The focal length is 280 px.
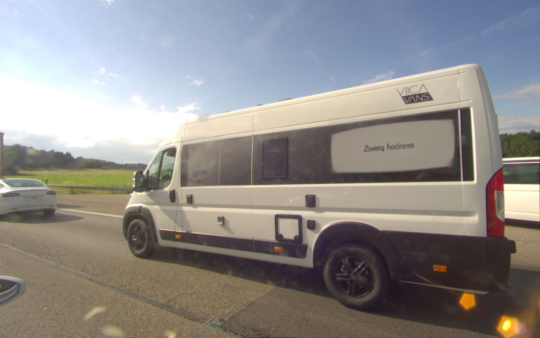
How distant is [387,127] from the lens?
9.56 feet

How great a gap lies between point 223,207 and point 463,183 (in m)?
2.93

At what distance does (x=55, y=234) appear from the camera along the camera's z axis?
7.24 m

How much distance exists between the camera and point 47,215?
10755 millimetres

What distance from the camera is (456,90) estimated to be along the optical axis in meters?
2.66

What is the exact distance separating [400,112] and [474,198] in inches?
41.1

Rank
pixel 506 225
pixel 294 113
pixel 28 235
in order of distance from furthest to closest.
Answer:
pixel 28 235 > pixel 294 113 > pixel 506 225

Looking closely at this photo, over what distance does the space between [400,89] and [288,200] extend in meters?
1.74

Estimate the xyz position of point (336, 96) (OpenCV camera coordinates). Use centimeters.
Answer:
(80, -90, 333)

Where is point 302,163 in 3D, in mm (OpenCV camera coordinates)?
(401, -128, 3438)

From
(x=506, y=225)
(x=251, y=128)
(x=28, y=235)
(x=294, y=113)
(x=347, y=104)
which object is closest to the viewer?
(x=506, y=225)

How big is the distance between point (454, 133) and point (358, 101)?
1020mm

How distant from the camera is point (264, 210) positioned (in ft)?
12.1

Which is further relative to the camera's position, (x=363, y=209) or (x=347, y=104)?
(x=347, y=104)

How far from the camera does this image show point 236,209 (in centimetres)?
395

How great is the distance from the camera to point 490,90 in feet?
8.33

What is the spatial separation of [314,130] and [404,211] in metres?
1.35

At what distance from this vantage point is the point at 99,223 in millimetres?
8761

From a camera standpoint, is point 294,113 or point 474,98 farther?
point 294,113

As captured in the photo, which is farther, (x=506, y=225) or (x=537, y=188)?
(x=537, y=188)

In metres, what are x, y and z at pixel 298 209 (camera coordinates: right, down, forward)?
(0.35, 0.42, 3.42)

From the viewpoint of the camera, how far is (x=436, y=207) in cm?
266

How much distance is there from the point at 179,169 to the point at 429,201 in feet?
11.9
